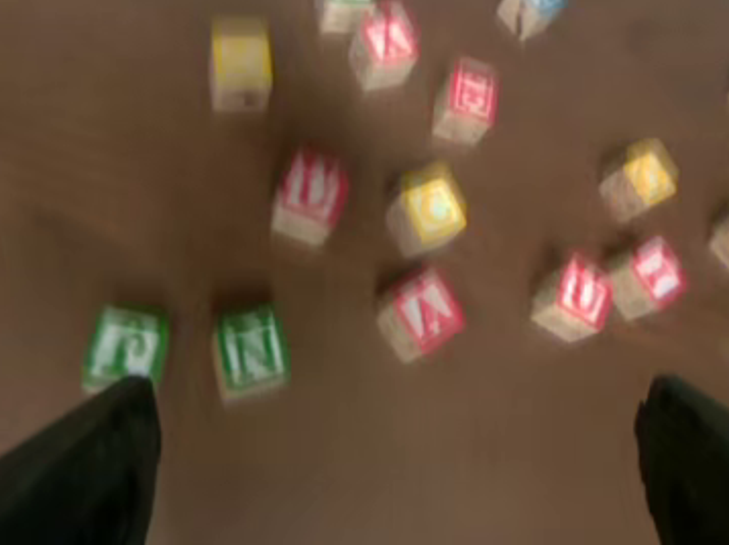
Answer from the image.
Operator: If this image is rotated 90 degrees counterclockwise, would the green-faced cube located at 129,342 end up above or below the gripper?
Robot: below
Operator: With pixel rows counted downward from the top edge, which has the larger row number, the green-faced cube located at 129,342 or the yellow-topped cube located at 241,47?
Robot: the green-faced cube
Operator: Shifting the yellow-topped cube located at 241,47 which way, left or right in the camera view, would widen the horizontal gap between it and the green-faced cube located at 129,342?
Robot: right
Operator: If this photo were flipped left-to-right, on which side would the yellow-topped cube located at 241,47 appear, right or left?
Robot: right
